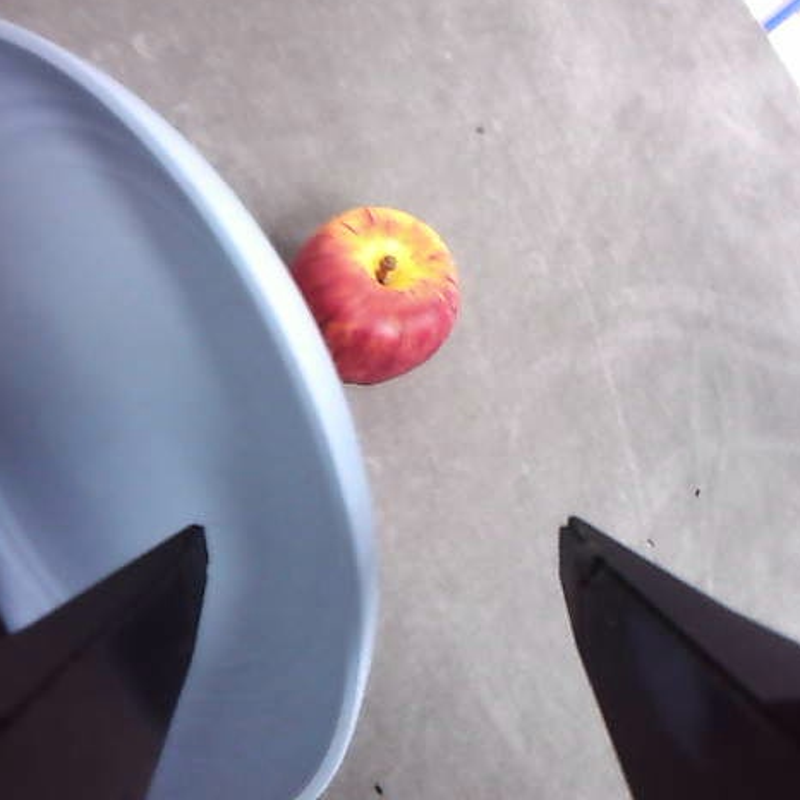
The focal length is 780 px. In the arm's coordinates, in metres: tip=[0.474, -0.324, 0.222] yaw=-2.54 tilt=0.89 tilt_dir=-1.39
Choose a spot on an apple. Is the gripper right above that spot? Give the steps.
Apple: at (375, 292)
Spot straight below the gripper: (225, 643)
Gap right in the picture ≈ 0.064 m
Gap up in the picture ≈ 0.146 m
Picture right, in the arm's axes = (cos(yaw), sin(yaw)) = (cos(-2.54), sin(-2.54)) = (-0.824, -0.566)
Picture up, in the arm's axes = (-sin(yaw), cos(yaw)) = (0.566, -0.824)
Move = gap right × picture right + gap up × picture up = 0.064 × (-0.824, -0.566) + 0.146 × (0.566, -0.824) = (0.030, -0.157) m
Target = tip + move = (0.474, -0.324) + (0.030, -0.157) = (0.504, -0.481) m
Length of the move = √(0.030² + (-0.157)²) = 0.160 m
Lined up (within 0.02 m)? 0.160 ≥ 0.02, so no
